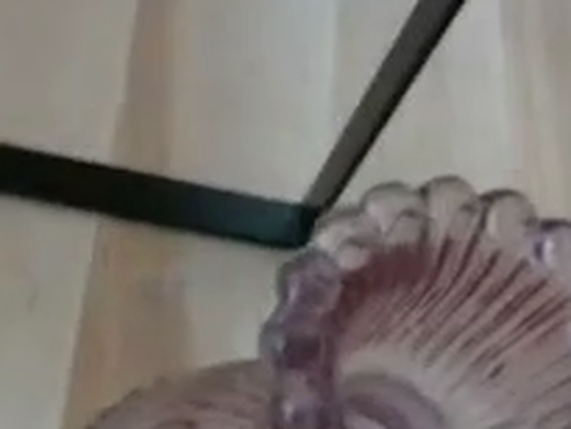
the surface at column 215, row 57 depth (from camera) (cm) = 20.9
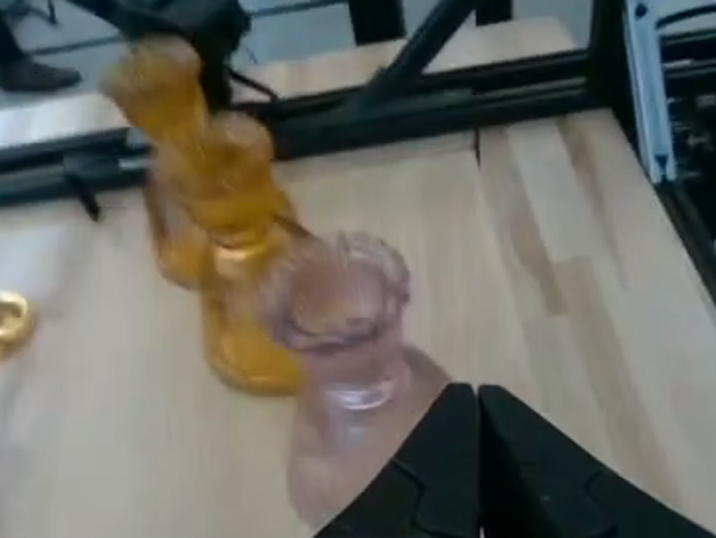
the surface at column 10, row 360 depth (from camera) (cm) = 49.7
